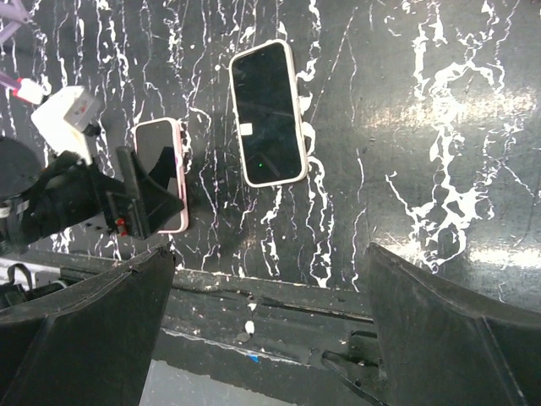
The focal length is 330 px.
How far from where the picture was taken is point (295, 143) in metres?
0.35

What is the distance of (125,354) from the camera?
10.0 cm

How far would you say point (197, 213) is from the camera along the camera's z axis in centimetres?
43.6

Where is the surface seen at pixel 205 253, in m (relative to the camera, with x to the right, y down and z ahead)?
(-0.086, 0.062, 0.436)

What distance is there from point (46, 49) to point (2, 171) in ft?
1.42

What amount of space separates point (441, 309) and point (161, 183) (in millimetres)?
414

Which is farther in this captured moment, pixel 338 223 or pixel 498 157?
pixel 338 223

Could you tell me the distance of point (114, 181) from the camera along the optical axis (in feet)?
1.18

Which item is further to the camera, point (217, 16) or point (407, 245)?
point (217, 16)

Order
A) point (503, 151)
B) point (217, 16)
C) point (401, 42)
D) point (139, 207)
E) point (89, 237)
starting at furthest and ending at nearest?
point (89, 237) > point (217, 16) > point (139, 207) > point (401, 42) > point (503, 151)

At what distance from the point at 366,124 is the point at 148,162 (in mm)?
301

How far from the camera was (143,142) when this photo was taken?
1.530 ft

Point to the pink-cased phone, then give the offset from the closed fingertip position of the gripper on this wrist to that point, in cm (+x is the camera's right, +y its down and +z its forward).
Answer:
(159,156), offset (-15.1, -8.8, 30.3)

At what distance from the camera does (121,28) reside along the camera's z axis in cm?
46.6

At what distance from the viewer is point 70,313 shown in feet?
0.24

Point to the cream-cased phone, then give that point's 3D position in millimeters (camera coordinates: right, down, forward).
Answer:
[268, 112], at (-3, -102, 362)

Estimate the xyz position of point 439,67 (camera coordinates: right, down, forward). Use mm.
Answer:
(150, -124, 292)

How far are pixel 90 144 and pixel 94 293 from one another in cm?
51.2

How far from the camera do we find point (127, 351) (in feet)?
0.33
